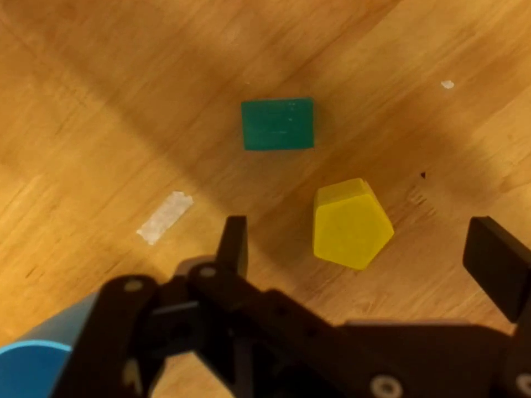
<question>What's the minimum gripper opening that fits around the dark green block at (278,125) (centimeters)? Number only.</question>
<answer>2.3</answer>
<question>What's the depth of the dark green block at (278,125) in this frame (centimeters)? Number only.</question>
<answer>19.2</answer>
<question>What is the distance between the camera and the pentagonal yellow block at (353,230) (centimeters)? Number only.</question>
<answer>19.4</answer>
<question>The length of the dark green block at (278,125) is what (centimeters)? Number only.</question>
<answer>3.3</answer>
